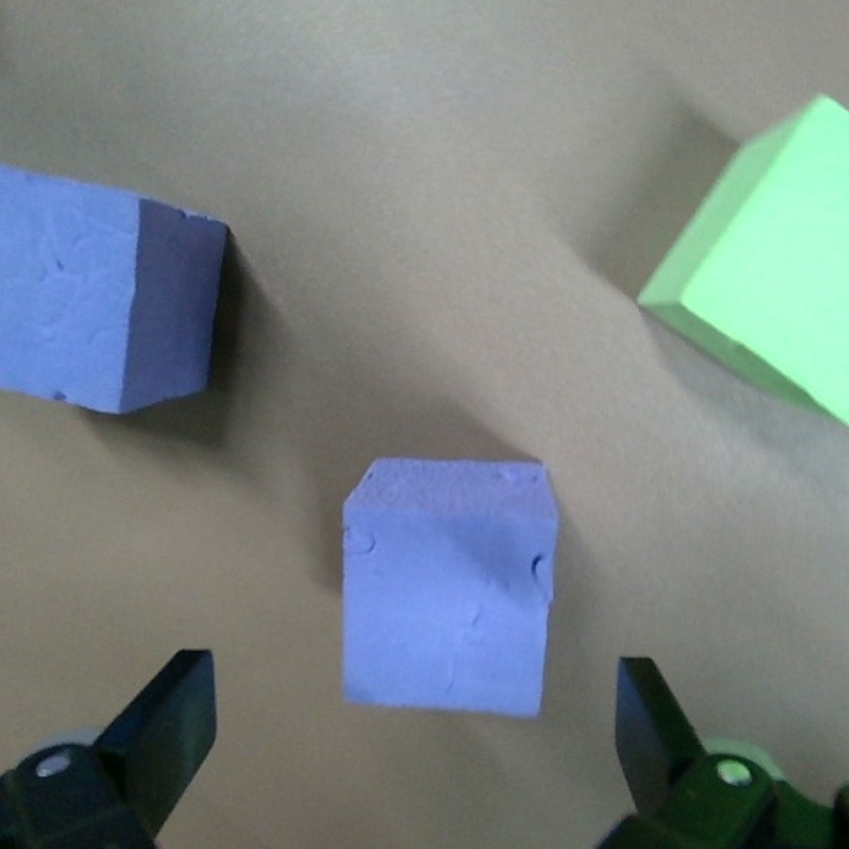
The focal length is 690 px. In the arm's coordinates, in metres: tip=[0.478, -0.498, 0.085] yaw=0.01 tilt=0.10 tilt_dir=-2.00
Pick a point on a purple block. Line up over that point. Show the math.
Purple block: pixel (448, 538)
Where the gripper would land: (428, 632)
Gap right in the image ≈ 0.006 m
Gap up in the image ≈ 0.028 m
Image right, in the arm's axes = (cos(yaw), sin(yaw)) = (cos(0.01), sin(0.01)) = (1.000, 0.010)
Image up, in the arm's axes = (-sin(yaw), cos(yaw)) = (-0.010, 1.000)
Move = gap right × image right + gap up × image up = 0.006 × (1.000, 0.010) + 0.028 × (-0.010, 1.000) = (0.006, 0.028) m
Goal = tip + move = (0.478, -0.498) + (0.006, 0.028) = (0.484, -0.470) m
Distance to move = √(0.006² + 0.028²) = 0.029 m
Lined up already (within 0.02 m)? 0.029 ≥ 0.02, so no
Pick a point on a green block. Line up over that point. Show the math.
Green block: pixel (826, 257)
Where the gripper would land: (428, 632)
Gap right in the image ≈ 0.103 m
Gap up in the image ≈ 0.102 m
Image right, in the arm's axes = (cos(yaw), sin(yaw)) = (cos(0.01), sin(0.01)) = (1.000, 0.010)
Image up, in the arm's axes = (-sin(yaw), cos(yaw)) = (-0.010, 1.000)
Move = gap right × image right + gap up × image up = 0.103 × (1.000, 0.010) + 0.102 × (-0.010, 1.000) = (0.102, 0.103) m
Goal = tip + move = (0.478, -0.498) + (0.102, 0.103) = (0.580, -0.395) m
Distance to move = √(0.102² + 0.103²) = 0.145 m
Lined up already (within 0.02 m)? 0.145 ≥ 0.02, so no
